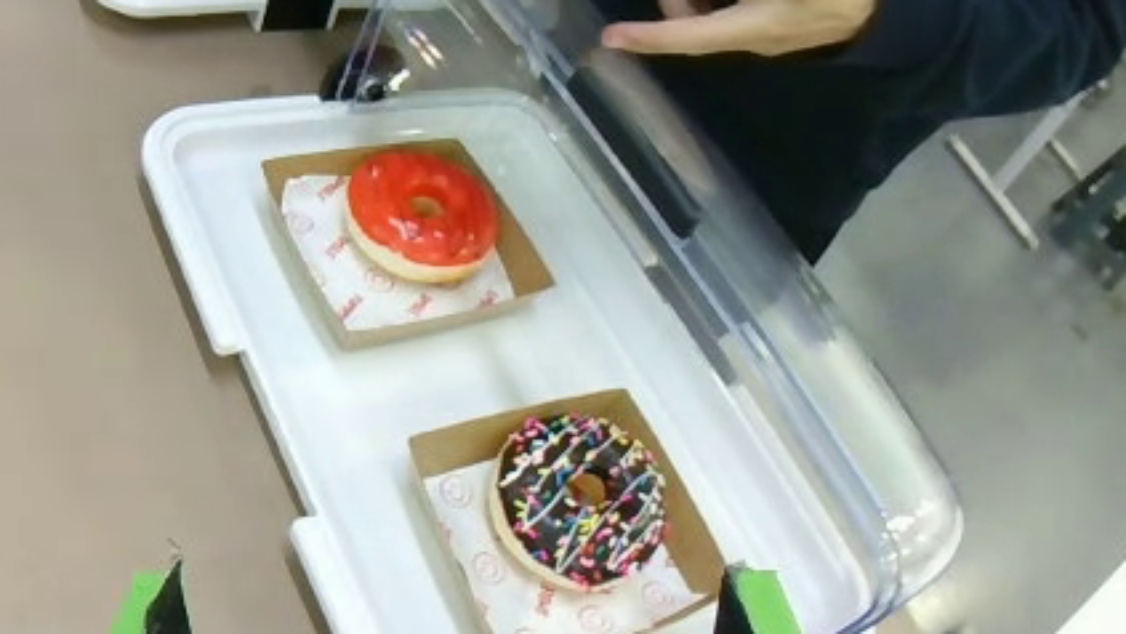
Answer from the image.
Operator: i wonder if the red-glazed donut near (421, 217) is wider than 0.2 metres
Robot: no
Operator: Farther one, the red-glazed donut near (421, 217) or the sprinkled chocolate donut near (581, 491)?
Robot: red-glazed donut
